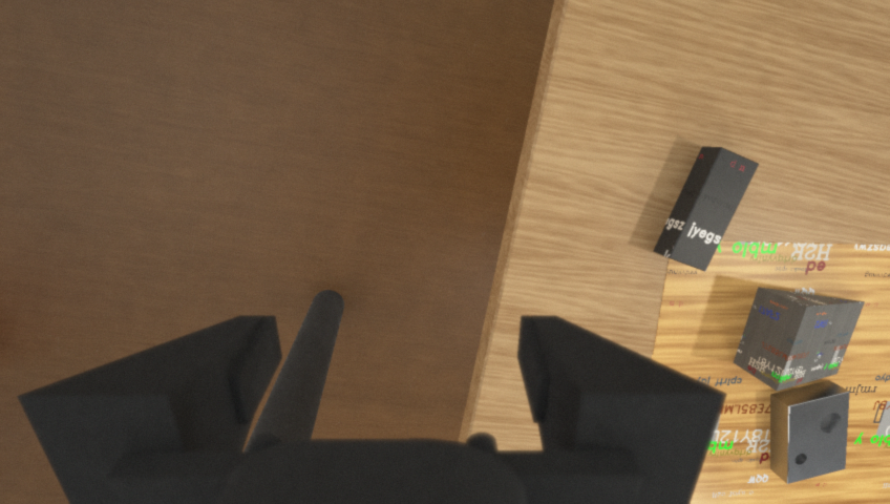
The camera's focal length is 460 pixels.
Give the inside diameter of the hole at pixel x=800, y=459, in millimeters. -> 12 millimeters
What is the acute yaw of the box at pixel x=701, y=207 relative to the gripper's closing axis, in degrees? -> 70°
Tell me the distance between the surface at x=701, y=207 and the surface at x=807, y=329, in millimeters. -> 132 millimeters
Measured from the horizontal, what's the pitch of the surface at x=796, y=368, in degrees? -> 24°
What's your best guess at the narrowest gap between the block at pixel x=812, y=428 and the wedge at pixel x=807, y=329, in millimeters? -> 7 millimeters
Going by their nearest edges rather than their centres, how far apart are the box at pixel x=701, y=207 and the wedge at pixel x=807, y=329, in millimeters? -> 71 millimeters
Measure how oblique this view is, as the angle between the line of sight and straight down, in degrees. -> 16°
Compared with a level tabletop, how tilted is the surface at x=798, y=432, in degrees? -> 0°
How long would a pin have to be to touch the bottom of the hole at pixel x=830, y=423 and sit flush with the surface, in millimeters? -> 6 millimeters
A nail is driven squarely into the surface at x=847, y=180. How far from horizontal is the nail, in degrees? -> 90°
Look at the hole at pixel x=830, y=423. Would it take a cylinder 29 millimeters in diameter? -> no
